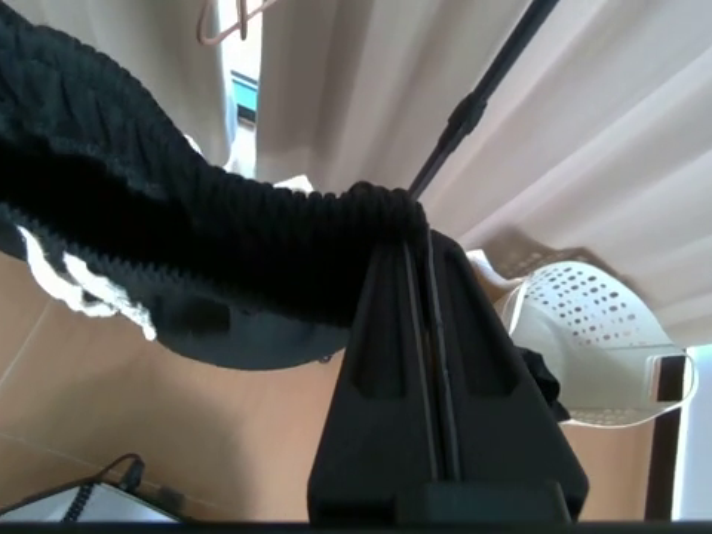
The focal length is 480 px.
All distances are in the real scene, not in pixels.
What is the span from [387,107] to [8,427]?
1.012 metres

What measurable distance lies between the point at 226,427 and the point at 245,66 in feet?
2.580

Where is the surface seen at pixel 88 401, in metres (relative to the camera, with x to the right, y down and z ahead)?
(-0.573, 0.288, 1.049)

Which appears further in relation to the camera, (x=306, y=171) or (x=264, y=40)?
(x=306, y=171)

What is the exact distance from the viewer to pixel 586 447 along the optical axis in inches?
50.12

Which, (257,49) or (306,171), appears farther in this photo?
(306,171)

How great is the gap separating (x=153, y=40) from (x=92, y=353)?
2.206 feet

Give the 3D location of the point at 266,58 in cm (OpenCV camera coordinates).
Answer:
(-17.3, -40.5, 93.5)

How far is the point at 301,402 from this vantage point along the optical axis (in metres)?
1.161

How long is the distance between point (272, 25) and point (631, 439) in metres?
1.357

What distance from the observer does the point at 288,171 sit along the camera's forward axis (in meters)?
1.350

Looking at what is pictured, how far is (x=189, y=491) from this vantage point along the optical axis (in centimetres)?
104.8

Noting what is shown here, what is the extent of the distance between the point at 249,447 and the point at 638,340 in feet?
3.182

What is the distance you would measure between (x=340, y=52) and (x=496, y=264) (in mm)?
791

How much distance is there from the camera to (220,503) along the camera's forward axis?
3.466ft

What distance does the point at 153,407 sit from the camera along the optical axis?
1078mm

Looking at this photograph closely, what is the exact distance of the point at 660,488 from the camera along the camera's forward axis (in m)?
1.150

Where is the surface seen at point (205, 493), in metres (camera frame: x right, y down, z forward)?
(-0.326, 0.493, 1.054)

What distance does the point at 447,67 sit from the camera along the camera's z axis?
32.35 inches

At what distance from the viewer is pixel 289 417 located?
114.4cm
